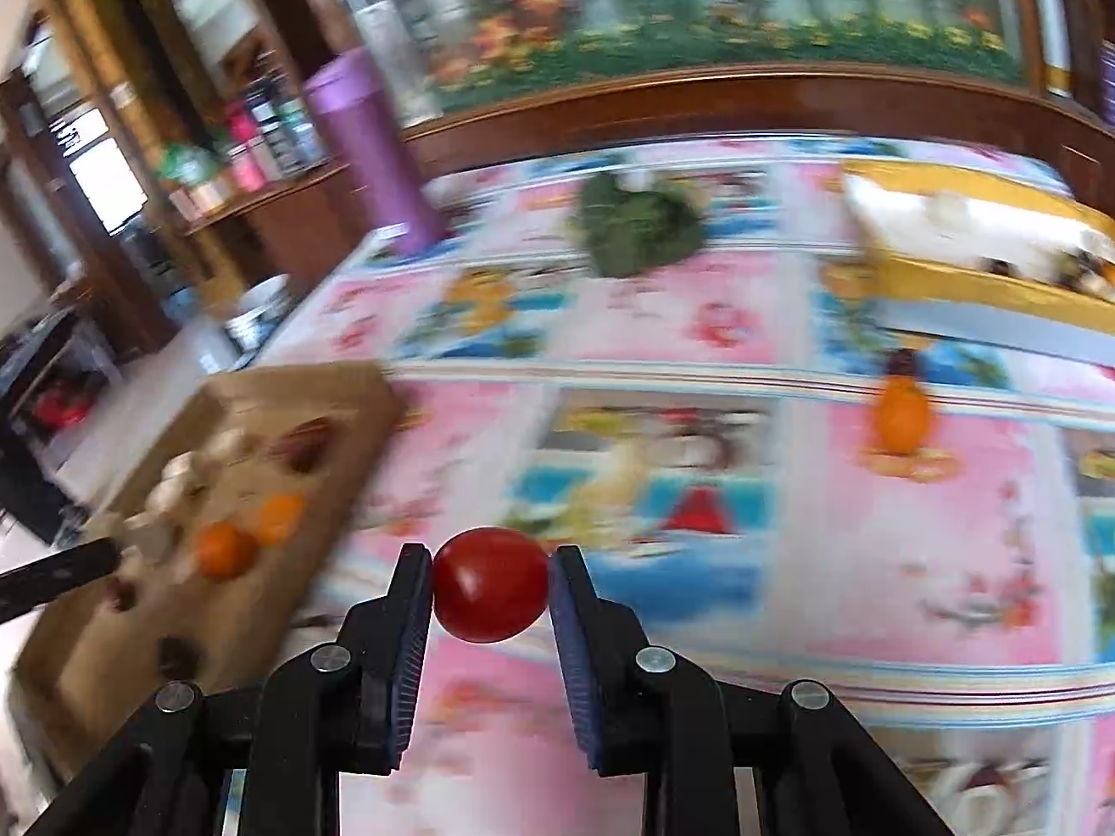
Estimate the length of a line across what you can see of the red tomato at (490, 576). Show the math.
Actual span: about 2.9 cm
Edges: (490, 526), (490, 643)
Apparent span = 643 - 526 = 117 px
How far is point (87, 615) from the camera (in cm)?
28.0
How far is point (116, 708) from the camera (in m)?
0.218
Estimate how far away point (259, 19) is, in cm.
111.2
